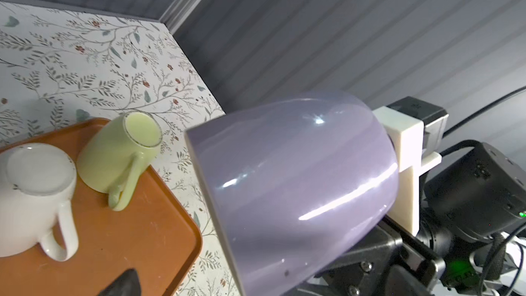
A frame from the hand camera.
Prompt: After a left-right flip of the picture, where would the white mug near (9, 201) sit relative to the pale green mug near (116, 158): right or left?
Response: right

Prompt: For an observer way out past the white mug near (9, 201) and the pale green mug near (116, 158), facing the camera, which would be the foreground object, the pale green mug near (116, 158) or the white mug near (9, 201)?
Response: the pale green mug

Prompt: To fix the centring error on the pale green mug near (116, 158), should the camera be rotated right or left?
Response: left

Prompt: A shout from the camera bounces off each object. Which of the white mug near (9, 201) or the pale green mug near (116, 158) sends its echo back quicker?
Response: the white mug

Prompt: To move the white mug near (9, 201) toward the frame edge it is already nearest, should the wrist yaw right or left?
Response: right

